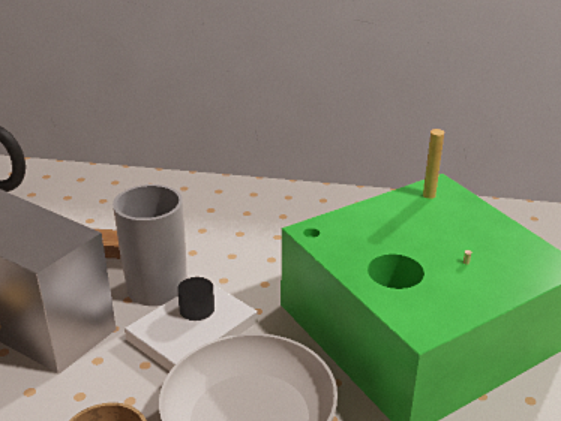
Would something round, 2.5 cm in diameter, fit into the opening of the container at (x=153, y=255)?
yes

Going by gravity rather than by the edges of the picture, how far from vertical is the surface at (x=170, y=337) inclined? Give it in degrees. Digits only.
90

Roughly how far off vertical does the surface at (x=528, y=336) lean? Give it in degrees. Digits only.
0

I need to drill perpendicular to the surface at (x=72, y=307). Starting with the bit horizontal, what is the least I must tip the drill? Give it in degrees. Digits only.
0

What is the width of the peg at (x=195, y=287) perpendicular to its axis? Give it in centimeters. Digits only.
2.3

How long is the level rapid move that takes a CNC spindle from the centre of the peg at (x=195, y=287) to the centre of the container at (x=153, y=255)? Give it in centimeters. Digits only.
4.8

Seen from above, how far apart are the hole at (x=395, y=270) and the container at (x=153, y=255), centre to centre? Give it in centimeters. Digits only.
17.0

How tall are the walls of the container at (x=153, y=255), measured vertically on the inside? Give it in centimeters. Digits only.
6.8

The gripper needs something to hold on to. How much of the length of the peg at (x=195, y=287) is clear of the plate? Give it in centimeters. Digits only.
1.9

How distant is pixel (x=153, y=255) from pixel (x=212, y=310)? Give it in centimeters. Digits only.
5.3

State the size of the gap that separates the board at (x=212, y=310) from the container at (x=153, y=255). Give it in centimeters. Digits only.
0.6

